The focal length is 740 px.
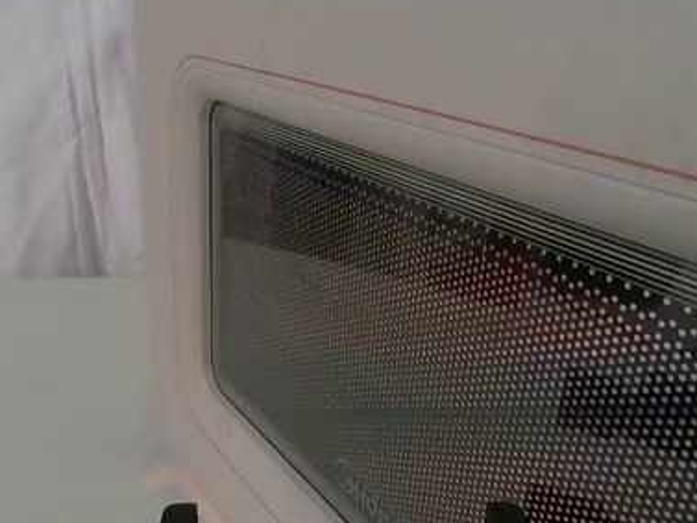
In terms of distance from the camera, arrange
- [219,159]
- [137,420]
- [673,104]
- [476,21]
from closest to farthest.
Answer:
[673,104] < [476,21] < [219,159] < [137,420]

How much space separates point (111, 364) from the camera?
0.470m

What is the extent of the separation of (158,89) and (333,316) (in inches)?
5.01

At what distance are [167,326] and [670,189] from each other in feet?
0.840

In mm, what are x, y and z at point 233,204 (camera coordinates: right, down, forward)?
(-44, -22, 277)

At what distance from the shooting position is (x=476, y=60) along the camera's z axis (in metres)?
0.162

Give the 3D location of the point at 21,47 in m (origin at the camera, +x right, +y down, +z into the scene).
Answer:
(-0.273, -0.179, 0.594)

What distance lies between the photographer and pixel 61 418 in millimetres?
412

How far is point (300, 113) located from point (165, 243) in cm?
12.8

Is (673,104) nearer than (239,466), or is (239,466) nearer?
(673,104)

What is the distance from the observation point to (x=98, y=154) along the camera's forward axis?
2.072ft

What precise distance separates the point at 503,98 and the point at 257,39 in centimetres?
9.9

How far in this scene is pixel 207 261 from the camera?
0.304 meters

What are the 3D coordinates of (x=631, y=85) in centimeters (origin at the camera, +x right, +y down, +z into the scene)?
(5.0, -3.1, 13.4)

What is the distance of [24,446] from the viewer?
15.24 inches

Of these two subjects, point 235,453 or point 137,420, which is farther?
point 137,420

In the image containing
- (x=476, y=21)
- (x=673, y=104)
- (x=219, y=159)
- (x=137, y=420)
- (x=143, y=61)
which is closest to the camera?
(x=673, y=104)

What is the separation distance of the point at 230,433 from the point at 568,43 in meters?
0.225

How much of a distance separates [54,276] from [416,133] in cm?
55.6

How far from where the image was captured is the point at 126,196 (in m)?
0.646

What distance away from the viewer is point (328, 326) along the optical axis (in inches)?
9.53

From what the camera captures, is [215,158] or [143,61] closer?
[215,158]

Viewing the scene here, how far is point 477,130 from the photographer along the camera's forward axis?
173 millimetres
